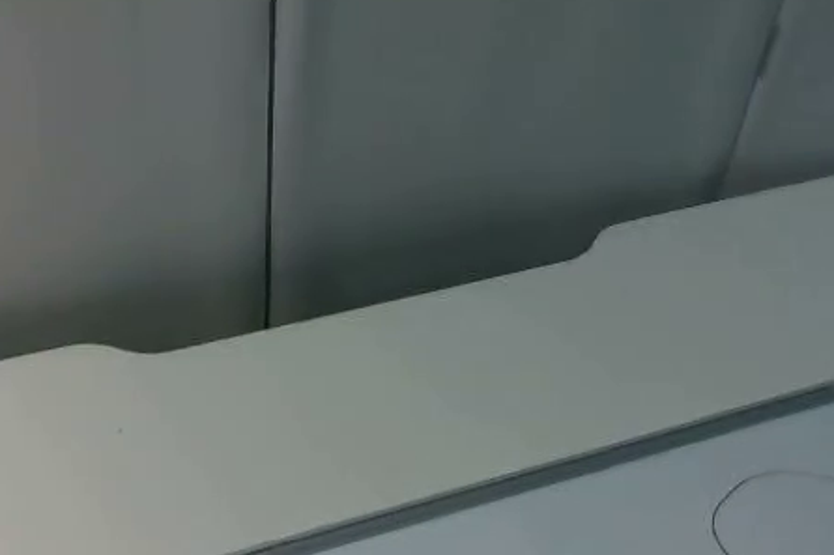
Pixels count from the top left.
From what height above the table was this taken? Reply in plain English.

It's 49.2 cm up.

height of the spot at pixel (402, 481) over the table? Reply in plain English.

Its height is 0.0 cm.

